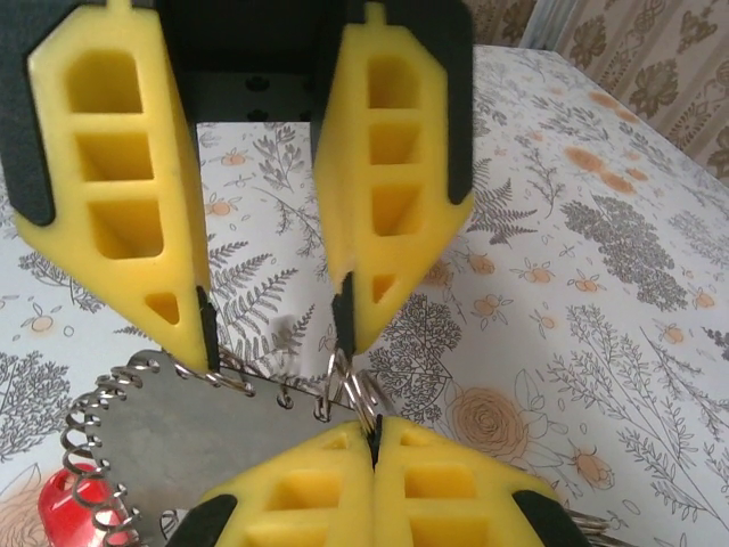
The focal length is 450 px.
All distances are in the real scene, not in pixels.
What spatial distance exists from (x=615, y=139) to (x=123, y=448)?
543mm

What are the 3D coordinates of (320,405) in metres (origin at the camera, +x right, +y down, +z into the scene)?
(-0.011, 0.032, 0.107)

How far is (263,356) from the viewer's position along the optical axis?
0.229 metres

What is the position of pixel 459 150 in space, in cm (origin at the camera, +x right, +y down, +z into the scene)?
(1.8, -2.4, 8.7)

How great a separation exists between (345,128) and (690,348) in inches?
12.24

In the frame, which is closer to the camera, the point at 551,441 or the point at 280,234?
the point at 551,441

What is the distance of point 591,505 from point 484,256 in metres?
0.163

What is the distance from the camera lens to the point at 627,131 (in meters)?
0.511

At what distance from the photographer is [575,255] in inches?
13.20

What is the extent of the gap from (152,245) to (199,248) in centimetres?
1.0

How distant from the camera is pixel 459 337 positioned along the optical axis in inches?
10.29

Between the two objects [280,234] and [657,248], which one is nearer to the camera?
[280,234]

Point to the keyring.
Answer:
(350,390)

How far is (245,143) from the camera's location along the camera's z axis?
35.4 centimetres

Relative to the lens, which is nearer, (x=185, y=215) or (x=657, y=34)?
(x=185, y=215)

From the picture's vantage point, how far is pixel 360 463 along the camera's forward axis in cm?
7.1

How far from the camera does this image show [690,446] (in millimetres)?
240

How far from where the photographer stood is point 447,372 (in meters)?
0.243
